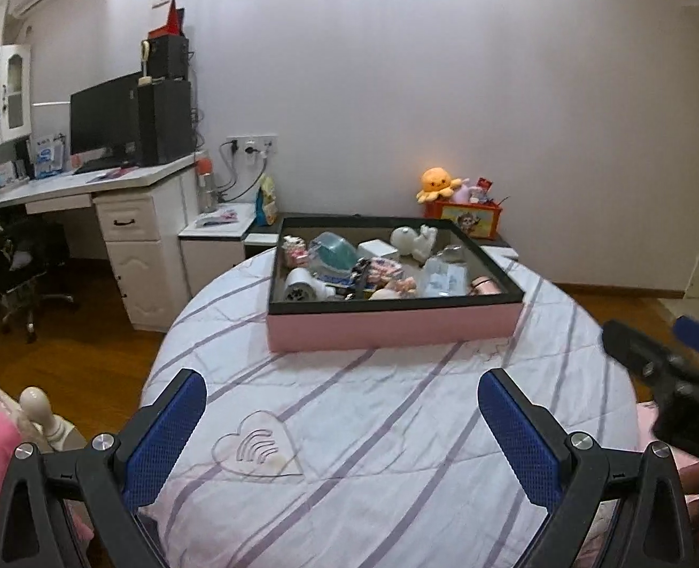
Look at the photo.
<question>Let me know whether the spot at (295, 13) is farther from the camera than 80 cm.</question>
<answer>Yes.</answer>
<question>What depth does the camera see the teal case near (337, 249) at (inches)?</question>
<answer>Approximately 16.4 in.</answer>
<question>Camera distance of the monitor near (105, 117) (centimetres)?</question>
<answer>Approximately 115.6 cm.</answer>
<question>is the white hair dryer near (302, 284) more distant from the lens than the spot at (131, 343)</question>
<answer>No.</answer>
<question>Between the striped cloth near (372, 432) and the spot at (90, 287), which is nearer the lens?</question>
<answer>The striped cloth near (372, 432).</answer>
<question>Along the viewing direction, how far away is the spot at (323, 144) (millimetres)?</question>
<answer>Approximately 1436 mm.</answer>
